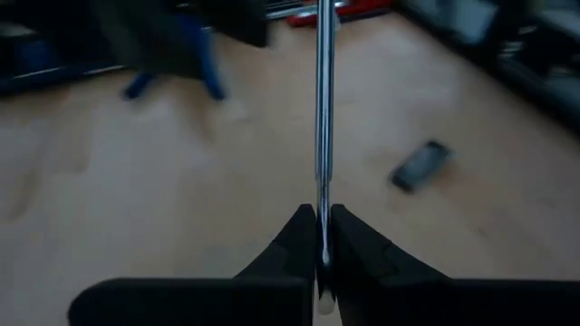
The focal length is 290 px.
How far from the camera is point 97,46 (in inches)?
4.63

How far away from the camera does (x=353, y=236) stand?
77mm

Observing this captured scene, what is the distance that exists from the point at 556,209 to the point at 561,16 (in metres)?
0.159

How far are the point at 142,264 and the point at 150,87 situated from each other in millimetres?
247

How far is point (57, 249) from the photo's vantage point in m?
0.236

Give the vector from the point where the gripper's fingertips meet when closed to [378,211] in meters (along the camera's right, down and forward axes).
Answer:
(0.061, 0.021, 0.137)

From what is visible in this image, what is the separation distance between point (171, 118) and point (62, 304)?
0.203 metres

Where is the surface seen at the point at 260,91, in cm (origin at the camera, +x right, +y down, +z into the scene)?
(-3.9, -9.0, 36.2)

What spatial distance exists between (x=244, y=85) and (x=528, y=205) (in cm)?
31.9

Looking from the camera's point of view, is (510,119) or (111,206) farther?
(510,119)

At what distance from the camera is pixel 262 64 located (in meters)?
0.402

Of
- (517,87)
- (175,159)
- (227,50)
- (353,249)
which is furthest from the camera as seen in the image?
(227,50)

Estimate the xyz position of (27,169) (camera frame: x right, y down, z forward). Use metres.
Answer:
(-0.271, 0.005, 0.297)

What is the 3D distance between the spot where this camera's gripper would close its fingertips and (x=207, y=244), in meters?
0.153

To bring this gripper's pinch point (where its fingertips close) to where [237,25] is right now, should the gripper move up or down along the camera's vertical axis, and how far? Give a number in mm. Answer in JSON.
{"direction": "up", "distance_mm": 74}

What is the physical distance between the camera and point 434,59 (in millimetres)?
392

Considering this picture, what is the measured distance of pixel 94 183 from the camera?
280 mm

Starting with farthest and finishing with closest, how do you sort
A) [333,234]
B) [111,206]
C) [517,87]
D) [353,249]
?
[517,87] > [111,206] > [333,234] > [353,249]

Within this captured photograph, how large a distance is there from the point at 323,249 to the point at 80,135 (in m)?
0.351

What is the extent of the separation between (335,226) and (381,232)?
0.531ft

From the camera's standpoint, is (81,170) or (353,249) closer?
(353,249)

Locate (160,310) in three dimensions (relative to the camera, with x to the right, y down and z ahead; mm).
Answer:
(-16, 18, 35)

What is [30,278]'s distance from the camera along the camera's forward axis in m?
0.222

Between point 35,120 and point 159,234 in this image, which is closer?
point 159,234

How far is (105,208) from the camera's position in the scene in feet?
0.855

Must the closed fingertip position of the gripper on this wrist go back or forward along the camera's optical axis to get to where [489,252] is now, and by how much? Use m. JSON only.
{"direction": "forward", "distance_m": 0.109}

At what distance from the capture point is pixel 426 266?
0.199 feet
